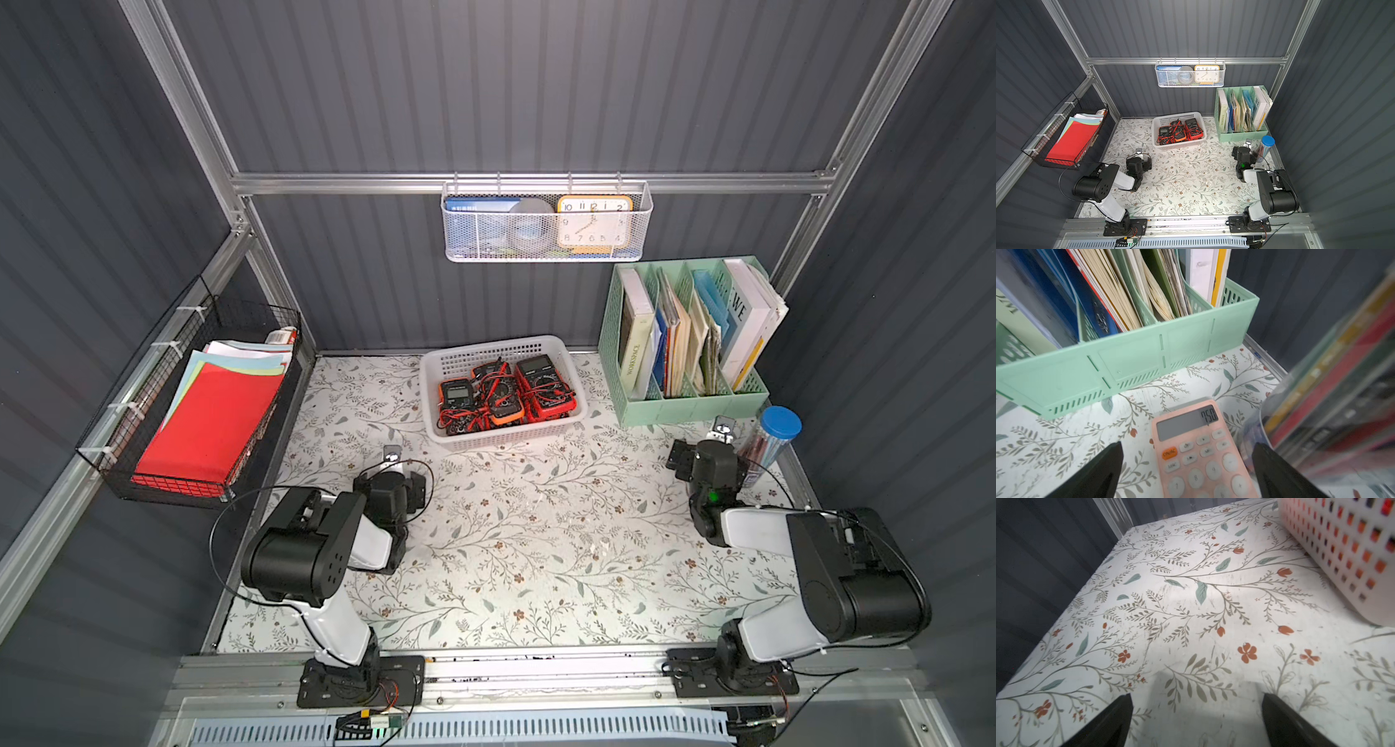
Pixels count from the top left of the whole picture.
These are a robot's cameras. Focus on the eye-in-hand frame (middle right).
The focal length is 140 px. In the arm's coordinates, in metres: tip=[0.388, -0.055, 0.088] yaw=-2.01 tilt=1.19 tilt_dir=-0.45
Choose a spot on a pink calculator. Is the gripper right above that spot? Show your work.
Pink calculator: at (1201, 456)
Where the gripper would land: (1187, 470)
Gap right in the image ≈ 0.015 m
Gap up in the image ≈ 0.014 m
Image right, in the arm's axes = (cos(yaw), sin(yaw)) = (cos(-2.01), sin(-2.01)) = (-0.425, -0.905)
Image up, in the arm's axes = (-sin(yaw), cos(yaw)) = (0.905, -0.425)
Move = gap right · image right + gap up · image up = 0.015 · (-0.425, -0.905) + 0.014 · (0.905, -0.425) = (0.006, -0.020) m
Target = tip + move = (0.388, -0.055) + (0.006, -0.020) = (0.394, -0.075) m
Distance to move = √(0.006² + (-0.020)²) = 0.021 m
Lined up (within 0.02 m)? 0.021 ≥ 0.02, so no
